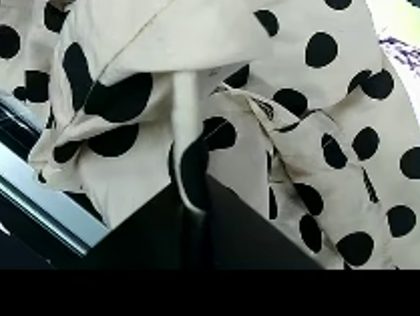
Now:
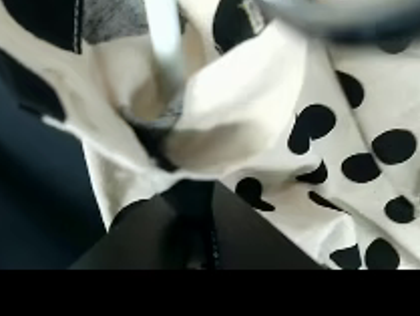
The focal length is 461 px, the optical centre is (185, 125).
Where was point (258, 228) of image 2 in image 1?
on the gripper
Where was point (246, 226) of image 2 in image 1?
on the gripper
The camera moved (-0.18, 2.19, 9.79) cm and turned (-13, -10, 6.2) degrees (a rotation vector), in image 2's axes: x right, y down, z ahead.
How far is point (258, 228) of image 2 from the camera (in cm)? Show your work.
Same point in image 1: it moves with the camera, so can't triangulate
Estimated depth ~ 14.4 cm
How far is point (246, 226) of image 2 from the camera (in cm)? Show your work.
Same point in image 1: it moves with the camera, so can't triangulate
Estimated depth ~ 14.6 cm
